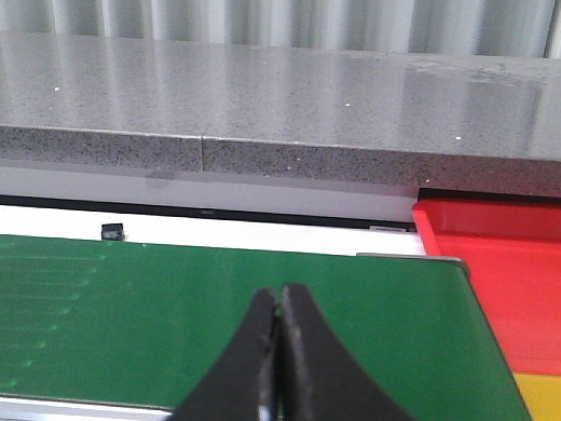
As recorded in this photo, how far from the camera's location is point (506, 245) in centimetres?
54.9

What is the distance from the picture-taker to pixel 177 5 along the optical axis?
3.449 ft

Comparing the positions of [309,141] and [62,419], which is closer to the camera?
[62,419]

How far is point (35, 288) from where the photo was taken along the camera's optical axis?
0.34 m

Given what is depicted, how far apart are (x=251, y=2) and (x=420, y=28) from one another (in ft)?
1.10

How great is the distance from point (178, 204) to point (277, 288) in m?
0.27

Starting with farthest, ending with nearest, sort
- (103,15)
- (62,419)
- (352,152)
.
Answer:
1. (103,15)
2. (352,152)
3. (62,419)

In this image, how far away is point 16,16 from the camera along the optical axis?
1085 millimetres

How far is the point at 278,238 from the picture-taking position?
0.55 metres

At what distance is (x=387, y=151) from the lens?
1.709 ft

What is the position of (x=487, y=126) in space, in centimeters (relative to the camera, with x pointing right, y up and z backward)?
(23.3, 9.5, -60.0)

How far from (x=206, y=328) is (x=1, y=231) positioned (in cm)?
33.9

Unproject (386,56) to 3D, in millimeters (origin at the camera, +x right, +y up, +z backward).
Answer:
(199, 287, -983)

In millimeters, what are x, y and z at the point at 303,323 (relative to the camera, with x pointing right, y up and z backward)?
(4, -20, -96)

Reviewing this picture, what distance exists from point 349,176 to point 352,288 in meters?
0.20

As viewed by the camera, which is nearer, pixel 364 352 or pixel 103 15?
pixel 364 352

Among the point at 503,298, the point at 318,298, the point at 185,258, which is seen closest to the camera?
the point at 318,298

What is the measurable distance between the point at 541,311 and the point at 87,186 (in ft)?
1.51

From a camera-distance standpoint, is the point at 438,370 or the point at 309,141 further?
the point at 309,141

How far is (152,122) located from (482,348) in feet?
1.34

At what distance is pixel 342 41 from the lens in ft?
3.40

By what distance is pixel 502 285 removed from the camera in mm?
484

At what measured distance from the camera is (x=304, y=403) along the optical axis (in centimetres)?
7.4
